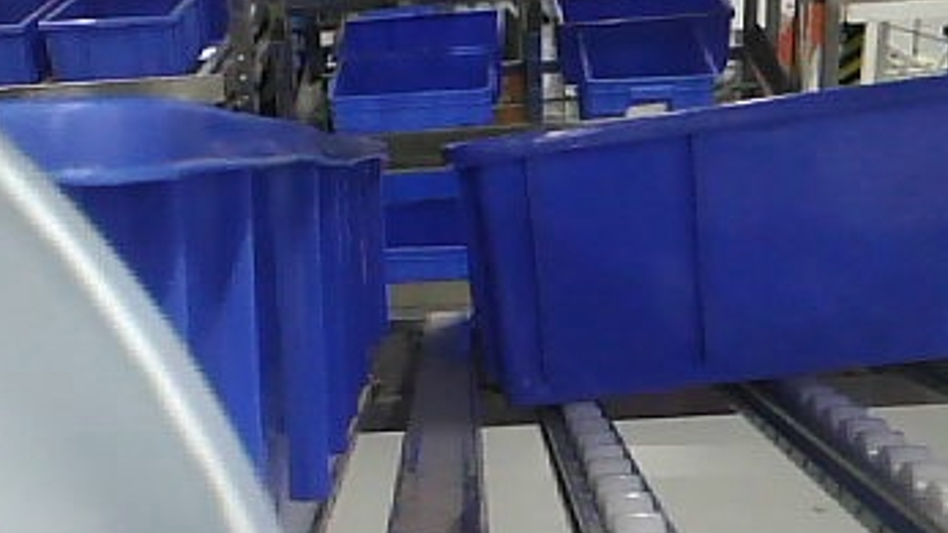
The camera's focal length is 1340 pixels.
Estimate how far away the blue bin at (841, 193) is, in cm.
83.0
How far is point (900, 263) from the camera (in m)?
0.828
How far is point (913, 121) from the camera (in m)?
0.798
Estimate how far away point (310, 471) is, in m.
0.589
